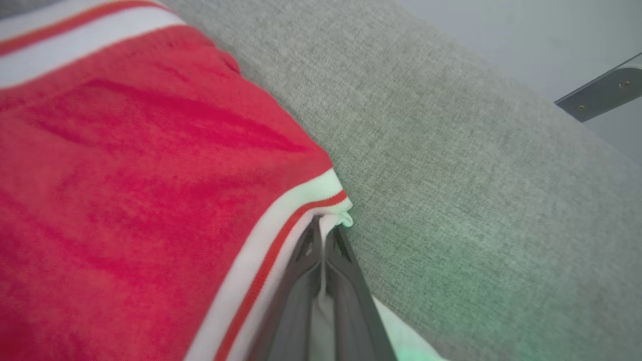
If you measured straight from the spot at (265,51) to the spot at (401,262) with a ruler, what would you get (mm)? 110 millimetres
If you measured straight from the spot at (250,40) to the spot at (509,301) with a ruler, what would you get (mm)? 160 millimetres
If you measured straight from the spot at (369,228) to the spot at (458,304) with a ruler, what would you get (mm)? 47 millimetres
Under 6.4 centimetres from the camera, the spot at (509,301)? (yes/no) No
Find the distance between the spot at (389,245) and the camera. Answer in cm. 10.1 centimetres
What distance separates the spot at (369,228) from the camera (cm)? 10.1 centimetres
